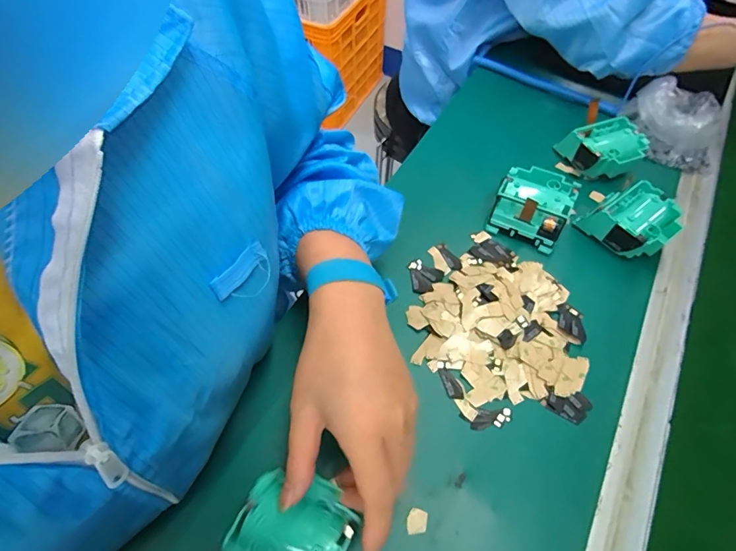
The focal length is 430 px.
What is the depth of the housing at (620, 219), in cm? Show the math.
Opposite edges: (572, 223), (682, 227)
Real span ≈ 11.5 cm
Apparent span = √((682 - 572)² + (227 - 223)²) = 110 px
Distance from the camera = focal length · real span / apparent span = 430 · 11.5 / 110 = 45.0 cm
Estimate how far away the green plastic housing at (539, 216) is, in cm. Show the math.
Opposite edges: (565, 175), (537, 250)
Real span ≈ 8.5 cm
Apparent span = √((565 - 537)² + (250 - 175)²) = 80 px
Distance from the camera = focal length · real span / apparent span = 430 · 8.5 / 80 = 45.7 cm
